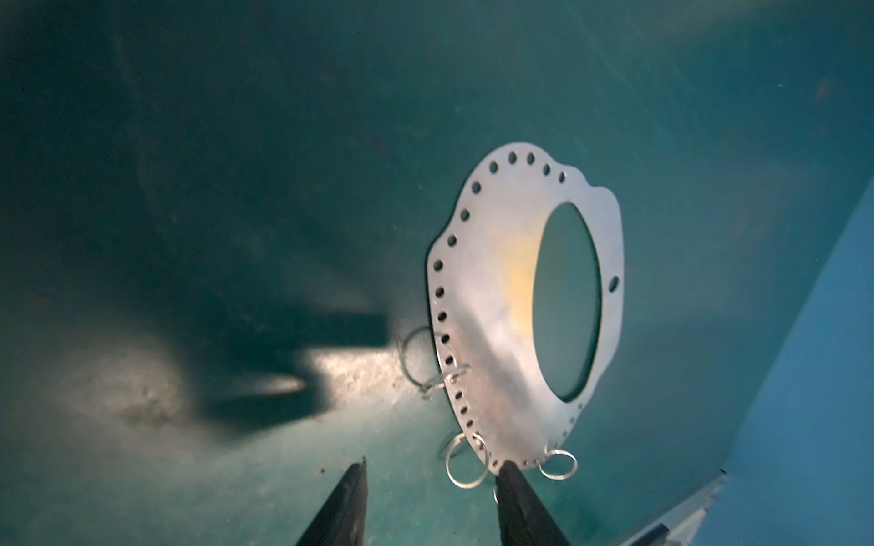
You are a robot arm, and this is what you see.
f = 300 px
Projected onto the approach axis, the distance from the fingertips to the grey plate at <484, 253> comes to 0.053 metres.
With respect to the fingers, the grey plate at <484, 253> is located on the right.
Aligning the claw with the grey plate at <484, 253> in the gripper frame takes 0.023 metres right and 0.050 metres up.
